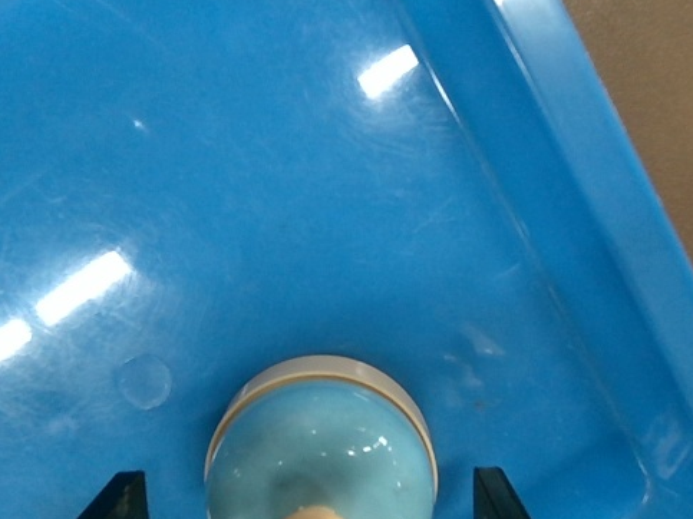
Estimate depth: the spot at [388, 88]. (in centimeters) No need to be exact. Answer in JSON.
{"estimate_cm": 15}
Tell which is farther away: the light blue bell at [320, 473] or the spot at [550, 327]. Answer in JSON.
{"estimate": "spot at [550, 327]"}
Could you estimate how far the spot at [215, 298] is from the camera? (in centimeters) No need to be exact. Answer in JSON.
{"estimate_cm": 16}
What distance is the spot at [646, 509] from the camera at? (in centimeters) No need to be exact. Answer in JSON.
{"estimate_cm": 16}
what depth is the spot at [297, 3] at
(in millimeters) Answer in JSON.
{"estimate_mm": 147}
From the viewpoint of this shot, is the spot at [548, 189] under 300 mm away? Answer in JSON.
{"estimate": true}
